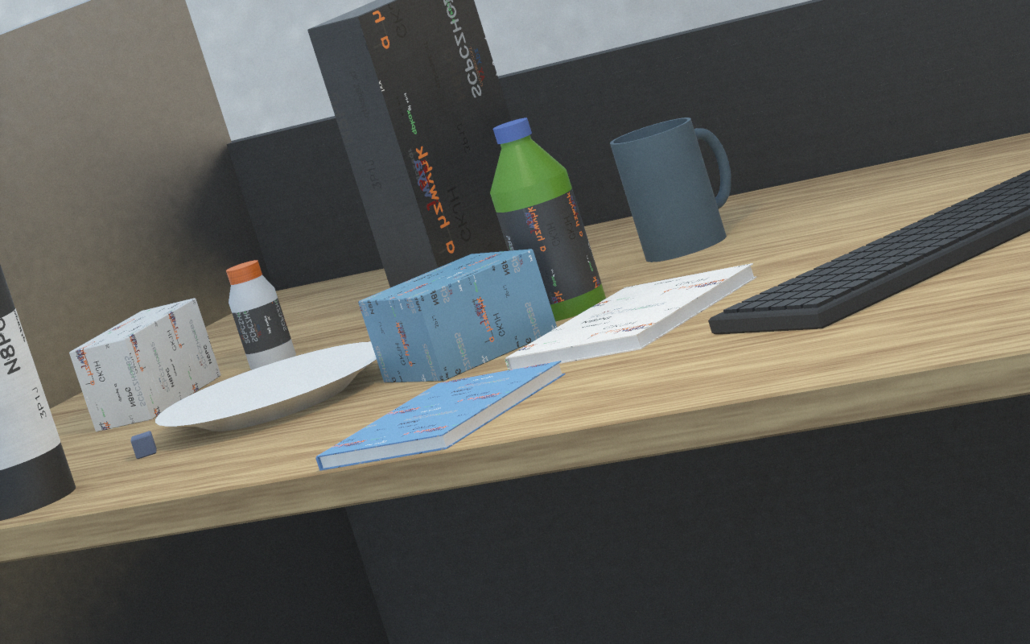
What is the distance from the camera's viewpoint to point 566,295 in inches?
118.64

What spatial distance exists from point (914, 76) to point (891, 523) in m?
0.44

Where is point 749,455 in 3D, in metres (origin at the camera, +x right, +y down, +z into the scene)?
(0.225, 0.128, 3.473)

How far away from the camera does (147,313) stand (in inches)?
128.48

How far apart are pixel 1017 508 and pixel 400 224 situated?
0.64 metres

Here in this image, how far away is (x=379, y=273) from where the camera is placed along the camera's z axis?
3602 millimetres

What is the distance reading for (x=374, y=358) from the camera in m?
3.01

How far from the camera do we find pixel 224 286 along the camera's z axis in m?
3.64

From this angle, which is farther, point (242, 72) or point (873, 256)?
point (242, 72)

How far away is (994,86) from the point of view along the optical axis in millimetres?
3222

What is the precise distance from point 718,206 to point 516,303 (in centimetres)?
31.7

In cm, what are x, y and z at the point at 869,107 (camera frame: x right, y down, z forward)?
(32.3, -19.5, 329.3)

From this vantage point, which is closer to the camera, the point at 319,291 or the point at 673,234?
the point at 673,234

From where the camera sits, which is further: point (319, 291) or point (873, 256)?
point (319, 291)

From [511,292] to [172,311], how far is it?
414 millimetres

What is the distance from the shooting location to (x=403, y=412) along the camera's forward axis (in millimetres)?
2767

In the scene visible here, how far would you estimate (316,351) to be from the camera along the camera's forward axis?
3.12m

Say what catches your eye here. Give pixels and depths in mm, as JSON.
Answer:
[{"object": "keyboard", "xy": [886, 264], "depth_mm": 2719}, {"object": "bottle", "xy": [258, 316], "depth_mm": 3241}]
